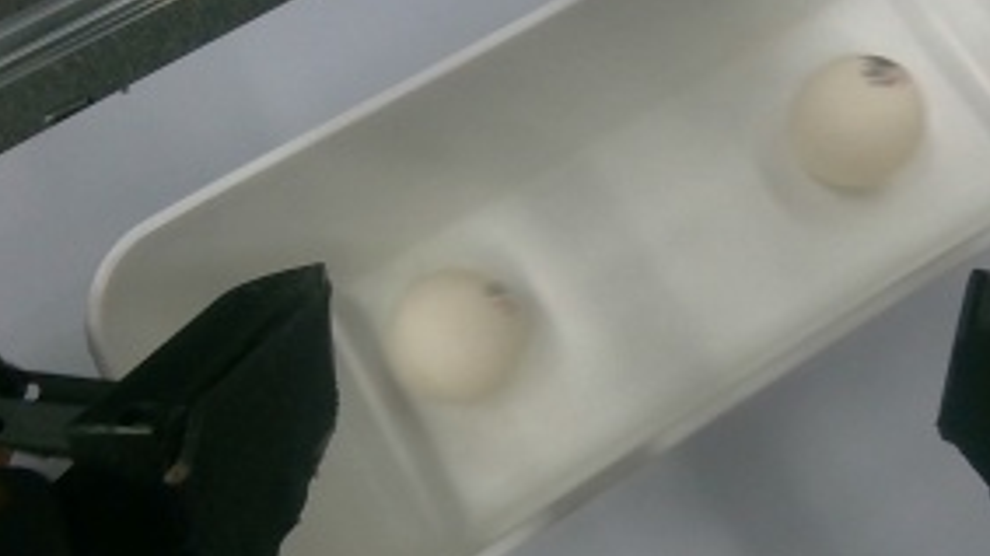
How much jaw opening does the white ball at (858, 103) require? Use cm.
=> 3.9 centimetres
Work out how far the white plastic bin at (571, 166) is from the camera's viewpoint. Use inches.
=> 10.0 inches
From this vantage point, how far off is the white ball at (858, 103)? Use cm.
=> 24.0 centimetres
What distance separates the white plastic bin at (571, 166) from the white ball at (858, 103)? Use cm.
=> 9.3 centimetres
